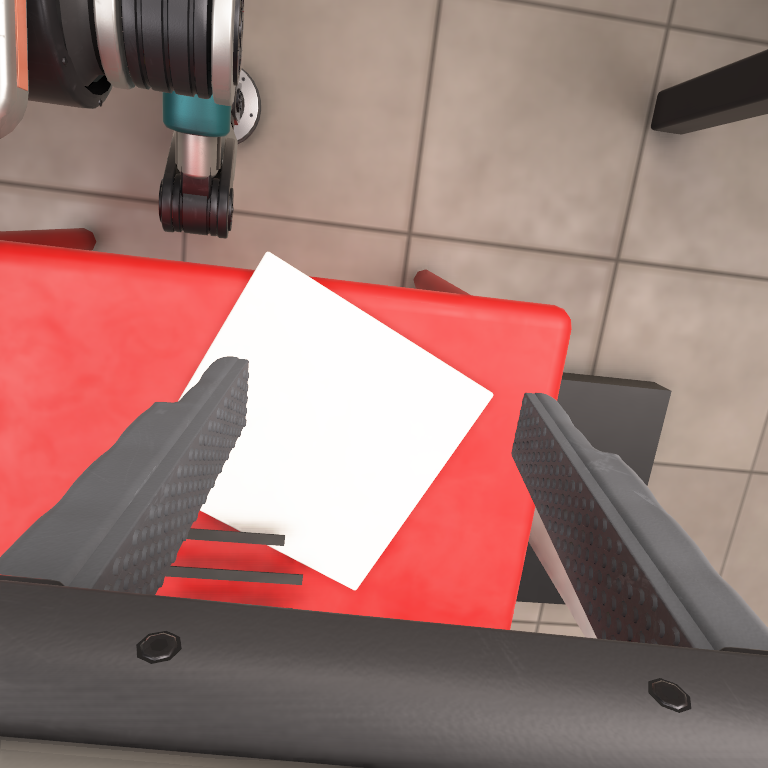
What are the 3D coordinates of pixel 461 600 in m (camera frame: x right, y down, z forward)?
(0.059, 0.166, 0.465)

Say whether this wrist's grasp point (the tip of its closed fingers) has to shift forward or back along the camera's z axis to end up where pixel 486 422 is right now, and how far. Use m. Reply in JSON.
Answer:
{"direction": "forward", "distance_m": 0.220}

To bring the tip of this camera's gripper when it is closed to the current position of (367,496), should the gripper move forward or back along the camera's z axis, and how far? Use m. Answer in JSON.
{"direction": "forward", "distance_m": 0.224}

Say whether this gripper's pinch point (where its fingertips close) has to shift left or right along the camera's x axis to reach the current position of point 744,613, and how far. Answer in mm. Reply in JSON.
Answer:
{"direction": "right", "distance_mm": 62}

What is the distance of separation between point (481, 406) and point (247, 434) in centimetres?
16.2

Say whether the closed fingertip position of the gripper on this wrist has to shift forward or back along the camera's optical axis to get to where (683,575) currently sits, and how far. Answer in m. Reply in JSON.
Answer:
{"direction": "back", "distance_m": 0.096}

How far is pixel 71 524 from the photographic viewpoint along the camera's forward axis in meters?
0.104

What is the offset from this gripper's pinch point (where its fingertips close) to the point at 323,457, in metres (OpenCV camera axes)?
(-0.042, 0.043, 0.214)

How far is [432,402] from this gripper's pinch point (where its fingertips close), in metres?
0.212

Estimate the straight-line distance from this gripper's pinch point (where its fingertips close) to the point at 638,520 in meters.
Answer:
0.098

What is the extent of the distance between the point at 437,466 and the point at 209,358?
17.3 centimetres

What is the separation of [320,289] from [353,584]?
0.716ft

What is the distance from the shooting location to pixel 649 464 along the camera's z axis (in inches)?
35.48

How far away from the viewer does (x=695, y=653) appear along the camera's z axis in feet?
0.255

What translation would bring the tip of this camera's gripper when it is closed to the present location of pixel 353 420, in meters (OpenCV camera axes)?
(-0.021, 0.017, 0.208)

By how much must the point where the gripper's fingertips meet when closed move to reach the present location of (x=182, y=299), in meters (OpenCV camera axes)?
(-0.129, -0.063, 0.182)

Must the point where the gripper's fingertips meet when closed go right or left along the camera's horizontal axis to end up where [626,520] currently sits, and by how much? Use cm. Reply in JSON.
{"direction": "right", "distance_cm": 5.2}

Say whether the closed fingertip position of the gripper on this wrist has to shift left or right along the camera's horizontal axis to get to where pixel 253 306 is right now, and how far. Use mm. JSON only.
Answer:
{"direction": "left", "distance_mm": 84}

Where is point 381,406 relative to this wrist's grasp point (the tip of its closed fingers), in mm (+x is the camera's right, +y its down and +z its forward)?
(-2, 7, 207)

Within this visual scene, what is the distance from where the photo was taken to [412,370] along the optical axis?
41.0 centimetres
